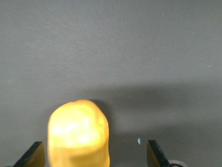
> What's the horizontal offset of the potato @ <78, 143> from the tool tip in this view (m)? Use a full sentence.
The horizontal offset in the image from the tool tip to the potato @ <78, 143> is 0.015 metres to the left.
